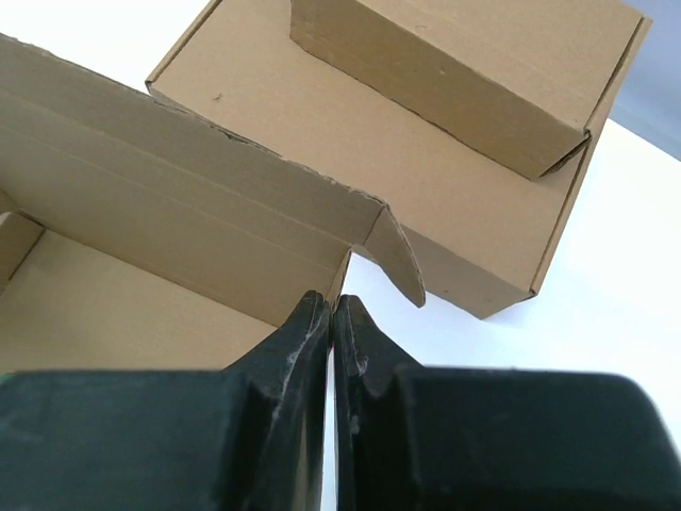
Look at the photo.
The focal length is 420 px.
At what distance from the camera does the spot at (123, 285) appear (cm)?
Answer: Roughly 27.0 centimetres from the viewpoint.
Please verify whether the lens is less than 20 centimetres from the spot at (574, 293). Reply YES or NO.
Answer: NO
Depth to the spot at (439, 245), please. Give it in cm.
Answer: The depth is 23.8 centimetres.
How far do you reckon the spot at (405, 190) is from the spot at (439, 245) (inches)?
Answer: Somewhere around 1.5 inches.
